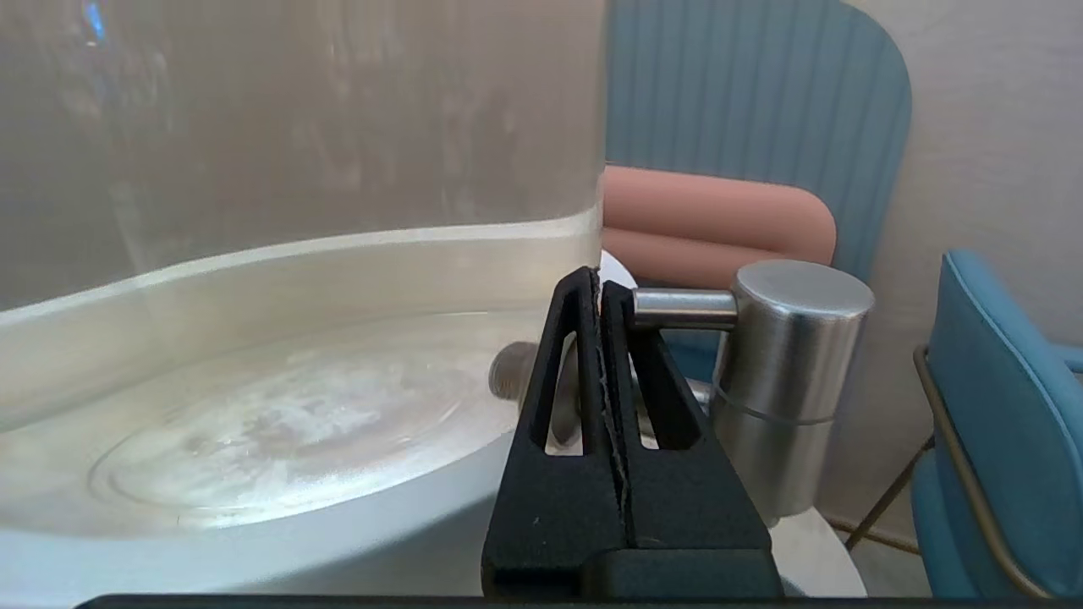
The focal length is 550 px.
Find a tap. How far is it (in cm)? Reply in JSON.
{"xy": [791, 381], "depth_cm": 11.6}
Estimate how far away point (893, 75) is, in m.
0.855
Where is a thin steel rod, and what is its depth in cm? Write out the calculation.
Pixel: (684, 308)
Edge pixels: (633, 308), (737, 309)
Size in pixels = √((737 − 633)² + (309 − 308)²) = 104 px
Actual size ≈ 2.4 cm
Distance = focal length × actual size / size in pixels = 550 × 2.4 / 104 = 12.7 cm
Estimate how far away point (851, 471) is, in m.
1.222
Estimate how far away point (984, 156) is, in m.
0.869
